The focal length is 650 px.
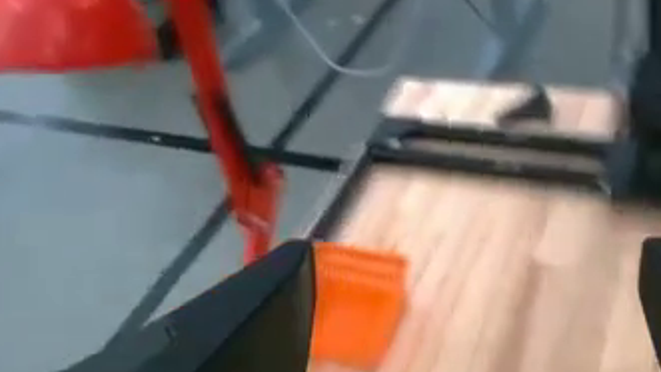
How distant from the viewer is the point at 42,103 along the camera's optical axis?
10.729 feet

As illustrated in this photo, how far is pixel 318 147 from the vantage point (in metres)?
2.40

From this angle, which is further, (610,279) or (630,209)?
(630,209)

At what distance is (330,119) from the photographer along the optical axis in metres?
2.50

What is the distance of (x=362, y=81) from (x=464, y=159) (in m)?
1.85

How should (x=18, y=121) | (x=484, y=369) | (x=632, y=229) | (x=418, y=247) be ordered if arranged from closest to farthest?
(x=484, y=369) → (x=632, y=229) → (x=418, y=247) → (x=18, y=121)

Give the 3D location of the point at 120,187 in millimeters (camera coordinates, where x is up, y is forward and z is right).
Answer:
(-1, 2600, -783)

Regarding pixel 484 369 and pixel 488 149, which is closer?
pixel 484 369

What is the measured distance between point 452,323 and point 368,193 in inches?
9.27

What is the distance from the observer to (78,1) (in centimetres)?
34.1

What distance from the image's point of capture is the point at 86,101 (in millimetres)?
3175

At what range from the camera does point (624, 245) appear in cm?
66.7

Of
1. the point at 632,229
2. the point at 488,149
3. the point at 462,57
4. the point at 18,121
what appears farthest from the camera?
the point at 18,121

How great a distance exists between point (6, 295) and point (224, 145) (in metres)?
2.10

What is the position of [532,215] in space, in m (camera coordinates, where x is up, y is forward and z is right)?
(-0.034, 0.736, 0.237)

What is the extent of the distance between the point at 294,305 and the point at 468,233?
675 mm

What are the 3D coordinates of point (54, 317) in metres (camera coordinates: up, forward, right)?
(-0.406, 2.175, -0.847)

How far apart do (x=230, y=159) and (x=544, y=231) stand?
0.39 m

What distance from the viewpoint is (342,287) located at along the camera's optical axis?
737 mm

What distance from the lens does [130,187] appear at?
2583mm

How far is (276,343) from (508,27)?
8.346 ft

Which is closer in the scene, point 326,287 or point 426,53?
point 326,287

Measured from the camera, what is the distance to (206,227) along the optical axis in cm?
227.8
